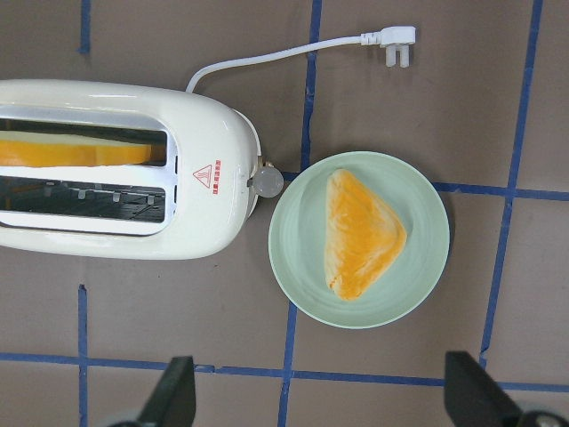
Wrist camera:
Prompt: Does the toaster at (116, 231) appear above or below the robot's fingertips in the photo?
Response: above

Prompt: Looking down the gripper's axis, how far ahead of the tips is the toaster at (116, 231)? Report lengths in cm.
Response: about 16.0 cm

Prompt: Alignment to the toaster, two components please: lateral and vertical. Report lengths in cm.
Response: left: 14.3 cm / up: 3.0 cm

